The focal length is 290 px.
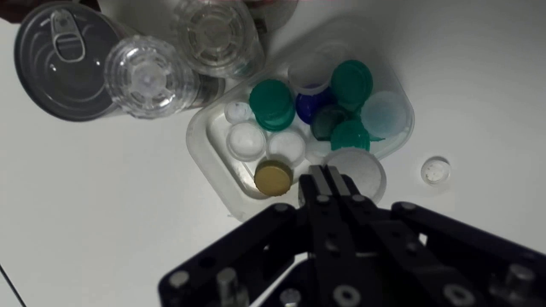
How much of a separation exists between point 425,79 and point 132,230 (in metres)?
0.348

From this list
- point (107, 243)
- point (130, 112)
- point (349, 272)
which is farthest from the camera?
point (107, 243)

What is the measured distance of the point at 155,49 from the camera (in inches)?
6.60

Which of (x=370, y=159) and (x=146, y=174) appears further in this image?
(x=146, y=174)

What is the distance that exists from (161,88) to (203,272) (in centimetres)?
12.1

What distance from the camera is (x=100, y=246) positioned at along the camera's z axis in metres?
0.335

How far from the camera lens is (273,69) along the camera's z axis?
11.16 inches

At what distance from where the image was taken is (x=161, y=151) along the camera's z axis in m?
0.310

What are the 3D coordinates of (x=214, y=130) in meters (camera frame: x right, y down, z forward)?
(-0.056, -0.023, 0.300)

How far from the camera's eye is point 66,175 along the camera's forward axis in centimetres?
32.0

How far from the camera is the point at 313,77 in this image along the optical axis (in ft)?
0.912

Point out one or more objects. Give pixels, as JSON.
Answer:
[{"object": "clear disc", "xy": [362, 170]}, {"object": "small clear cap", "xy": [435, 171]}, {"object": "clear lunchbox", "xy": [201, 143]}]

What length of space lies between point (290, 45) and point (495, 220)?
0.921 feet

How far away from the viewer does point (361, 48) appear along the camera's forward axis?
0.921ft

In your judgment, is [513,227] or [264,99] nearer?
[264,99]

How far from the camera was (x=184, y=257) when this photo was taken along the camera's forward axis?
1.093 ft

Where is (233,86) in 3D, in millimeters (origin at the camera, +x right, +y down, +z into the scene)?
(-33, -64, 281)

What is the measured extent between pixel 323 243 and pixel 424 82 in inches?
10.01
